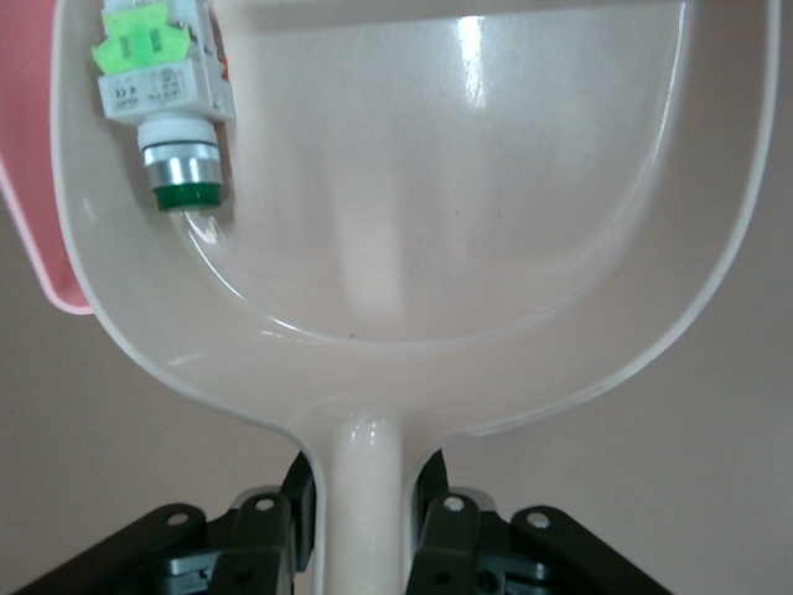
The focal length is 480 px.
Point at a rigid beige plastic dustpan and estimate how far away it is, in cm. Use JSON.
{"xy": [488, 203], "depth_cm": 19.3}
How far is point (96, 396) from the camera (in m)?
0.359
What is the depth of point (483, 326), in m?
0.193
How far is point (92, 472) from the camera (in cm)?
38.5
